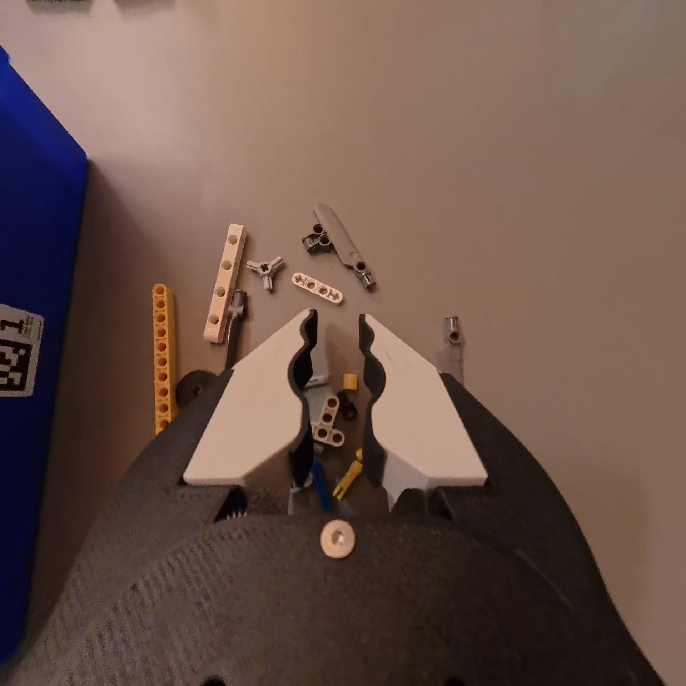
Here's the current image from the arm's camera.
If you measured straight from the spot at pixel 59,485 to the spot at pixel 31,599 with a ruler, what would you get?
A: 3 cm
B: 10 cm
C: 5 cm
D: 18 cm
C
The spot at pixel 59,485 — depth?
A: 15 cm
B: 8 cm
A
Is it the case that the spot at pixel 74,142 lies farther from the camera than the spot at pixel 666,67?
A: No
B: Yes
A
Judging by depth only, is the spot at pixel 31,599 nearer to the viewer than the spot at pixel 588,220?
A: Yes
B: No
A
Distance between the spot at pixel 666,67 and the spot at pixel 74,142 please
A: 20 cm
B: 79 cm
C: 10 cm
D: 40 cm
D
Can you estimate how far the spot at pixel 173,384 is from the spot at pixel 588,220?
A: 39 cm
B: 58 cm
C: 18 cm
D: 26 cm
D
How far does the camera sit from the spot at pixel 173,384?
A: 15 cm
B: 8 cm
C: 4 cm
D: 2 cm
A
